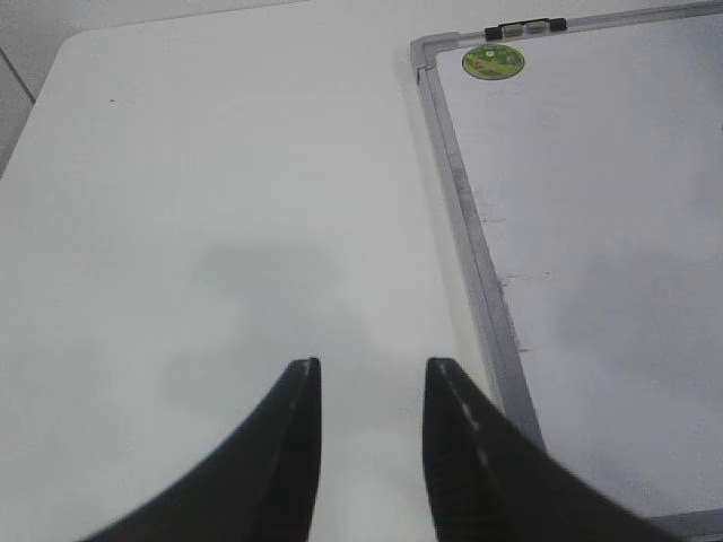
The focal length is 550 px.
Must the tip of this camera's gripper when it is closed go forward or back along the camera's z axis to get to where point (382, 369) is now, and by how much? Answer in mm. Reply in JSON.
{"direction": "forward", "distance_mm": 230}

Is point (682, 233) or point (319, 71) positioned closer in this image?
point (682, 233)

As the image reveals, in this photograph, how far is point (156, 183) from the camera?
46.9cm

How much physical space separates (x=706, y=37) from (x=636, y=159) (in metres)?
0.19

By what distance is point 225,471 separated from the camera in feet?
0.25

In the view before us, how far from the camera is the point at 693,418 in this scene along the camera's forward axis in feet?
1.04

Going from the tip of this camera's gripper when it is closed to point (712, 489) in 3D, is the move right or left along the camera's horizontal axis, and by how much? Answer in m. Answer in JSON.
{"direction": "right", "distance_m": 0.182}

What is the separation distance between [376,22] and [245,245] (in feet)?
1.10

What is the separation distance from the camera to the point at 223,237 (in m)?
0.43

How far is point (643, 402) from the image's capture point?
0.33 meters

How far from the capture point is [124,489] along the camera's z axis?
31.2 centimetres

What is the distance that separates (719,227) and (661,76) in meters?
0.18

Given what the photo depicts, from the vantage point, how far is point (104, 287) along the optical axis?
40.2 centimetres

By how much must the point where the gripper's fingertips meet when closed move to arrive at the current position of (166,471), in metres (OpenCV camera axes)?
(-0.113, 0.088, 0.197)

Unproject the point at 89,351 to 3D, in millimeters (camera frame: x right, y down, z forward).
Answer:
(-179, 65, 369)

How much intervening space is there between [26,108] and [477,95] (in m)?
0.48

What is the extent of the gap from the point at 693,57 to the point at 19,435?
616 mm

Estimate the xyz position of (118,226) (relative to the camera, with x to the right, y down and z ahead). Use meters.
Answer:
(-0.192, -0.021, 0.440)

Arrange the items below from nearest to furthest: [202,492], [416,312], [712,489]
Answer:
[202,492] < [712,489] < [416,312]

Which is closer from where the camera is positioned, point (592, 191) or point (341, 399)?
point (341, 399)

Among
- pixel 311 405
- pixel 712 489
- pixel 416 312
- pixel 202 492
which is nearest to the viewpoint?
pixel 202 492

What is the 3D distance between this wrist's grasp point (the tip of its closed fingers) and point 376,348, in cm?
24.1

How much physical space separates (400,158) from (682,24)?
0.33 m

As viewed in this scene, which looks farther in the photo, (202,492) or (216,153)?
(216,153)

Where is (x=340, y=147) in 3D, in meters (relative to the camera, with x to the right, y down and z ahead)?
(-0.018, -0.093, 0.488)

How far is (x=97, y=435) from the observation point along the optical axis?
0.33 m

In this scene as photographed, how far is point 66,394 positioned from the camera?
13.80 inches
